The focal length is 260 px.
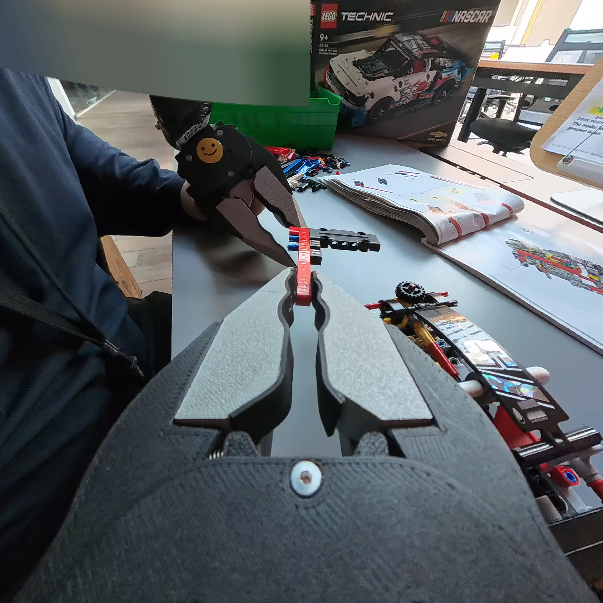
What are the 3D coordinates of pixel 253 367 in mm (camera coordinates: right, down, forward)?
(-14, 20, 78)

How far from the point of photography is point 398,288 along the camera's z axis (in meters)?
0.20

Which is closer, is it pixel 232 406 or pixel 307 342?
pixel 232 406

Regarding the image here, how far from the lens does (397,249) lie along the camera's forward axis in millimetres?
331

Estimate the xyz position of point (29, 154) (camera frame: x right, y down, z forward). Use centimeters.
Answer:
(-21.9, -11.8, 21.2)

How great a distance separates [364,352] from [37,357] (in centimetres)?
23.7

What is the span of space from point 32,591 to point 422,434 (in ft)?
0.24

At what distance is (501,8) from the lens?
4.70 m

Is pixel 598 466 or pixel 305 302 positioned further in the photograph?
pixel 598 466

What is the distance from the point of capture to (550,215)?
0.41 metres

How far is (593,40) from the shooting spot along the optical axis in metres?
1.69

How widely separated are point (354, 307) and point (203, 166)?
0.776 feet

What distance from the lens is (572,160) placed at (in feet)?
1.18

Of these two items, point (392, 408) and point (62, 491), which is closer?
point (392, 408)

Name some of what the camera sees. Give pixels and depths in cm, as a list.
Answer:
- grey table (414, 266): 30.4 cm
- open instruction booklet (430, 202): 37.4 cm
- partly built model car (481, 368): 13.0 cm
- printed set box (397, 68): 62.7 cm
- green bin (296, 126): 58.4 cm
- black holed panel (350, 242): 20.2 cm

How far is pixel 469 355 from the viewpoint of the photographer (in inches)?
5.32

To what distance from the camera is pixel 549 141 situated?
39.2 centimetres

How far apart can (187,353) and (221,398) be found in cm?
2.2
